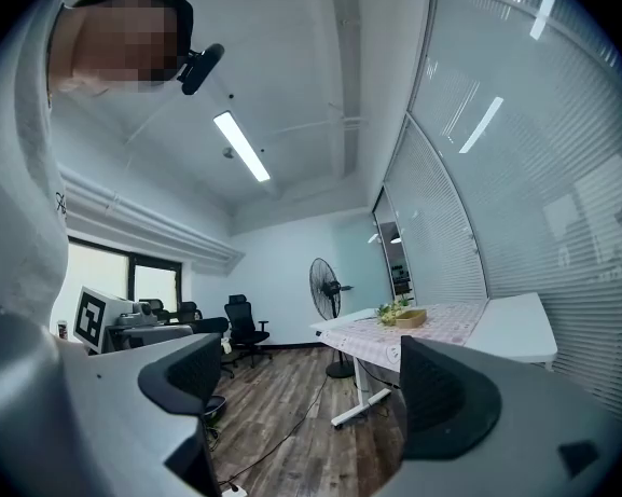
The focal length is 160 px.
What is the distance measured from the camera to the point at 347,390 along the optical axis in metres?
1.274

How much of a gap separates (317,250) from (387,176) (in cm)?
173.9

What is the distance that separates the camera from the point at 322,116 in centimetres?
217.3

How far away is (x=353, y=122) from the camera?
2.162 metres

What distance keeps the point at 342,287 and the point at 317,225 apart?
1282 mm

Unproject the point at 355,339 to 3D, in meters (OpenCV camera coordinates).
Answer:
(0.202, 0.407, 0.664)

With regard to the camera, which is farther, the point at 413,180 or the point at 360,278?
the point at 360,278

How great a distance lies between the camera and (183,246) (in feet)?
7.370

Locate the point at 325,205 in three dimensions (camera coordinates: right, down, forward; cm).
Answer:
(29.2, -89.6, 332.8)

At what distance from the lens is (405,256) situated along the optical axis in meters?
1.961

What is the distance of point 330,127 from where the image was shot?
7.499 feet

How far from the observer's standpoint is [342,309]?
275.3 centimetres

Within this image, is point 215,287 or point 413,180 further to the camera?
point 215,287

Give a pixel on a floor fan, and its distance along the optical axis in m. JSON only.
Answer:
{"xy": [330, 285], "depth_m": 1.941}

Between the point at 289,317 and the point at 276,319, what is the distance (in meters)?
0.265

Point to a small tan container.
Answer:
(411,317)

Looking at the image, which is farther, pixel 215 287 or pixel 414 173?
pixel 215 287

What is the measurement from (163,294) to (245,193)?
2.581 meters

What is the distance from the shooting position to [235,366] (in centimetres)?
205.0
